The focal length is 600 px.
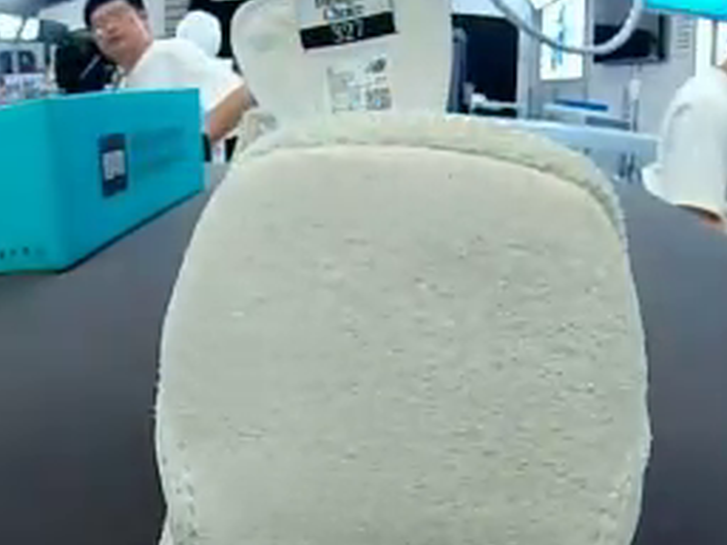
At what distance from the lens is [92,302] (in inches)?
14.76

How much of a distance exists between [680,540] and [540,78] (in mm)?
5850

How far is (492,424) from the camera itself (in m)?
0.06

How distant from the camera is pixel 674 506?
176mm

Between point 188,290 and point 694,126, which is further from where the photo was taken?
point 694,126

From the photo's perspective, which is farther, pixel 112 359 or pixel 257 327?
pixel 112 359

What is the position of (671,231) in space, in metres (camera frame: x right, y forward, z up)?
(0.332, 0.595, 0.056)

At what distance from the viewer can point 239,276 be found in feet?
0.22

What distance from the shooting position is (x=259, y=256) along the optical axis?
0.07 m

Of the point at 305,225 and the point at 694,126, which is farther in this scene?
the point at 694,126

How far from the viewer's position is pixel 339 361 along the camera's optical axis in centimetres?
6.4

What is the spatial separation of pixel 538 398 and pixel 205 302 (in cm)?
3.9

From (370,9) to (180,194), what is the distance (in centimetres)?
54.1

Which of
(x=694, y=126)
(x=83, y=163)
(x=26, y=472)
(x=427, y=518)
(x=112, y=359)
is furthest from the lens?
(x=694, y=126)

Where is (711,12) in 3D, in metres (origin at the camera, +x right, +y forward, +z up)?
(0.863, 1.262, 0.717)

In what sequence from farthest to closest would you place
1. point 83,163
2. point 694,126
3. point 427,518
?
point 694,126 > point 83,163 > point 427,518

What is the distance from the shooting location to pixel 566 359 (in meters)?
0.06

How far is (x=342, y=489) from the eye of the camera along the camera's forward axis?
0.06m

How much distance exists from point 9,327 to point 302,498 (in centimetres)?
34.9

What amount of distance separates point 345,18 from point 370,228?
0.519 ft

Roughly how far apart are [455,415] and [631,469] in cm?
2.2

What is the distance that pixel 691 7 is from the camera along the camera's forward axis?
1283 mm

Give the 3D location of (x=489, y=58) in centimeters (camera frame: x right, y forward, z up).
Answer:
(115.1, 538.1, 207.2)
